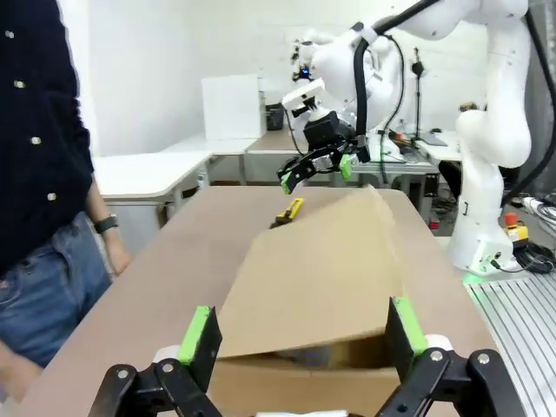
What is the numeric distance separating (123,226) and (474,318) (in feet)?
6.446

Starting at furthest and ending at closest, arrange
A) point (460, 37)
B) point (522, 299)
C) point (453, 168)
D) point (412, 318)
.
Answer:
point (460, 37)
point (453, 168)
point (522, 299)
point (412, 318)

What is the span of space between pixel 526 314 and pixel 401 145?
1.627m

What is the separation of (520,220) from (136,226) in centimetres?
214.9

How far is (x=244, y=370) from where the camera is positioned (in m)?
0.248

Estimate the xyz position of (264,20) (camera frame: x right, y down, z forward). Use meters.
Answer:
(-0.136, -1.907, 2.719)

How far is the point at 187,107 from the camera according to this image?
9.121 ft

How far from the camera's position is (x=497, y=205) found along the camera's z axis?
634 millimetres

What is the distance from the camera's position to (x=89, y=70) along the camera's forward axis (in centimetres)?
143.0

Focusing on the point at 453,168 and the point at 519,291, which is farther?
the point at 453,168

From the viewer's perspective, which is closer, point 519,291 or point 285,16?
point 519,291

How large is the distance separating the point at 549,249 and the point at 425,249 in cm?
54.9

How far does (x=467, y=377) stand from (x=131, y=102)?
2.269 metres

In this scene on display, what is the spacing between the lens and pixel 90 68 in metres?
1.452

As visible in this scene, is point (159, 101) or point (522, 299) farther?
point (159, 101)

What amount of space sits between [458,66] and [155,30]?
3.015 metres

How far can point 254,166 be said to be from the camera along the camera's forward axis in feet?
10.423

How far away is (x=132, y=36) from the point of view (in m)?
1.805

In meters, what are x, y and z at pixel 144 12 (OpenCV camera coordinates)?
(-1.015, -1.524, 1.903)

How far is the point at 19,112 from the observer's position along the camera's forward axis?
1.188 ft

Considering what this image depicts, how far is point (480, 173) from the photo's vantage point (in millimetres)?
628

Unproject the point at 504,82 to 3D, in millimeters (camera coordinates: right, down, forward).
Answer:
(449, -259, 473)

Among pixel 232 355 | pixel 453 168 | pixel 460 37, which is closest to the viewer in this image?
pixel 232 355
